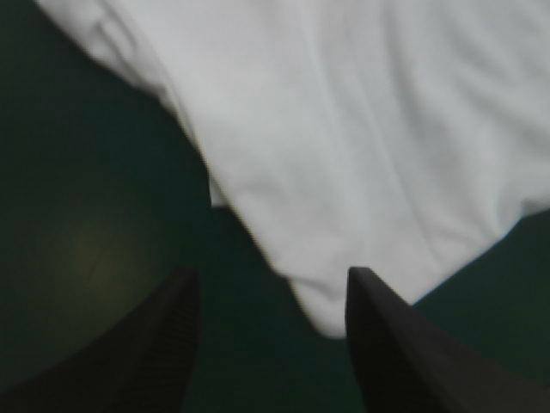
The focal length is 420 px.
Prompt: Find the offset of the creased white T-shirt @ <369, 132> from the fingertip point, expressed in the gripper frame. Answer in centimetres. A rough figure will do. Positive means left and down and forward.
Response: [-6, -1, 14]

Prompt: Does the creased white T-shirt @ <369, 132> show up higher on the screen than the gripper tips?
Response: yes

